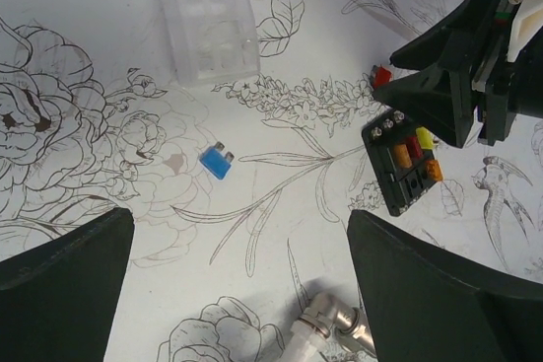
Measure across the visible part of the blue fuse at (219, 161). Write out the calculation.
Actual size ~ 2.0 cm
Edge pixels: (207, 149), (228, 170)
Size in the image = sqrt((228 - 207)**2 + (170 - 149)**2) = 30 px
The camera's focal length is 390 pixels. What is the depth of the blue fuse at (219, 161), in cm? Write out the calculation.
Depth = focal length * actual size / size in the image = 390 * 2.0 / 30 = 26.0 cm
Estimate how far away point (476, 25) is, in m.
0.235
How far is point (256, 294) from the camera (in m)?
0.277
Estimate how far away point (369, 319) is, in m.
0.126
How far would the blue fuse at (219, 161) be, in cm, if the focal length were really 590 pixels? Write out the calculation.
Depth = focal length * actual size / size in the image = 590 * 2.0 / 30 = 39.3 cm
